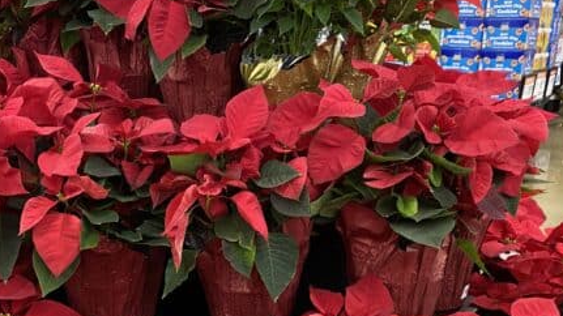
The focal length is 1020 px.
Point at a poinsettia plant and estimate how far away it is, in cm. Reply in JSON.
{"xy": [435, 150], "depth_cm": 158.4}
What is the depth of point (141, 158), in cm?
158.2
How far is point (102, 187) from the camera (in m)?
1.567
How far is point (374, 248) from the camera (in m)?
1.631
